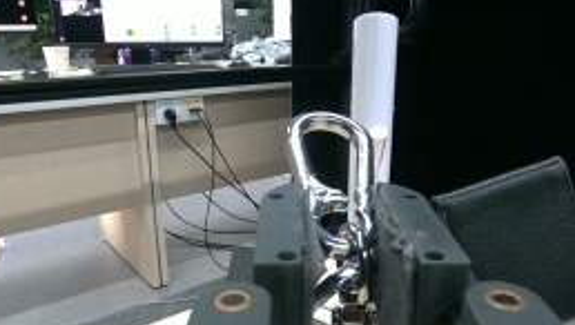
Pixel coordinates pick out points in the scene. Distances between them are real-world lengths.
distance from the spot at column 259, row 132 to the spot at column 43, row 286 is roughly 0.97 meters
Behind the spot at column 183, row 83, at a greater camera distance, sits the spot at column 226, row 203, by 1.29 meters.
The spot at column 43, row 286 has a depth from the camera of 1.77 meters.
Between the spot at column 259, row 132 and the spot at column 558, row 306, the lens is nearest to the spot at column 558, row 306.
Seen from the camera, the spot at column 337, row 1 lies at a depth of 1.35 meters.
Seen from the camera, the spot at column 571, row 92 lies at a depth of 0.98 meters.
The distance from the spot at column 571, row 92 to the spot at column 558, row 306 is 0.80 meters.
